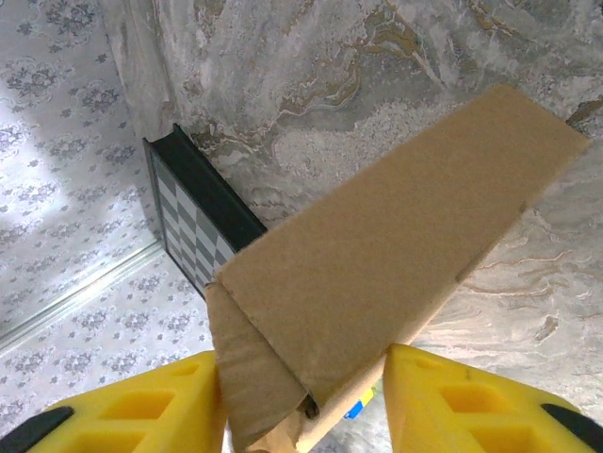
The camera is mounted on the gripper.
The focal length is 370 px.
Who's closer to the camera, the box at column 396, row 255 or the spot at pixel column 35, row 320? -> the box at column 396, row 255
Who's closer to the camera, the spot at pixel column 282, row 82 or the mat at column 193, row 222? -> the spot at pixel column 282, row 82
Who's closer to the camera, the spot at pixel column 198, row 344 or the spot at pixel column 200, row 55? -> the spot at pixel column 200, row 55
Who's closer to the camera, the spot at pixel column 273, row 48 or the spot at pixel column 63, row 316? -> the spot at pixel column 273, row 48
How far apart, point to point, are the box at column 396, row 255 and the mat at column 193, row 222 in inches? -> ~15.6 in
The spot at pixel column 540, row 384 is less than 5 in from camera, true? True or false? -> false
